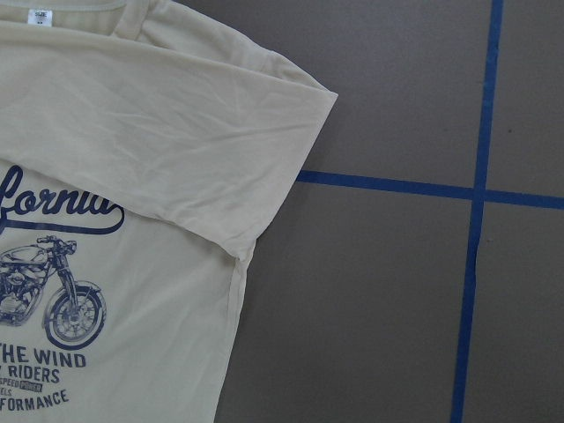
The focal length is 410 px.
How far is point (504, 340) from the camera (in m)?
0.342
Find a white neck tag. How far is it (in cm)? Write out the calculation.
Pixel: (38, 17)
Edges: (28, 16), (51, 18)
Size in the image = sqrt((51 - 28)**2 + (18 - 16)**2) = 23 px
Actual size ~ 2.0 cm
Depth = focal length * actual size / size in the image = 410 * 2.0 / 23 = 35.7 cm
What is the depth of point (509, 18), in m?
0.351
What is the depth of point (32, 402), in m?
0.335
